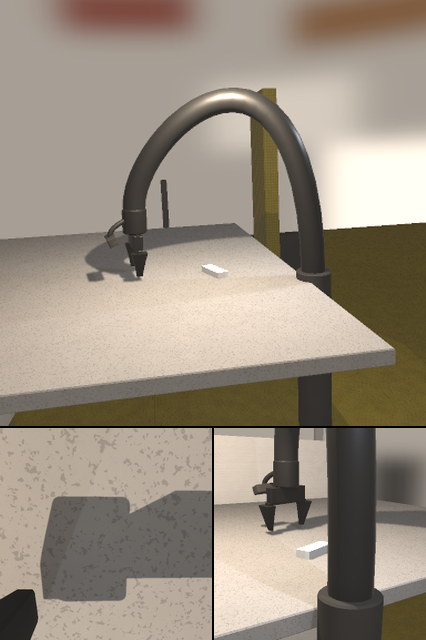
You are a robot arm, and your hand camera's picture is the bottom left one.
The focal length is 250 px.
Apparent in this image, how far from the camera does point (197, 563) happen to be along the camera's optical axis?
0.365 feet

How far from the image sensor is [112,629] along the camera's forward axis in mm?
123

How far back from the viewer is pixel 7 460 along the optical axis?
0.100 metres

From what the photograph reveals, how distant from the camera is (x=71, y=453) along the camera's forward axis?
99mm

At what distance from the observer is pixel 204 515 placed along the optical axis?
0.105 metres

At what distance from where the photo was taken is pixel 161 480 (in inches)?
3.97

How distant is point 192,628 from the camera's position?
0.400 feet

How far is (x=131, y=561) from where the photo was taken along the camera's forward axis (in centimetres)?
11.1

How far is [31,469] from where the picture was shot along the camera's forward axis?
0.101m

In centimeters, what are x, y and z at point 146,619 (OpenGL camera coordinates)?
(2.0, -4.3, -12.1)
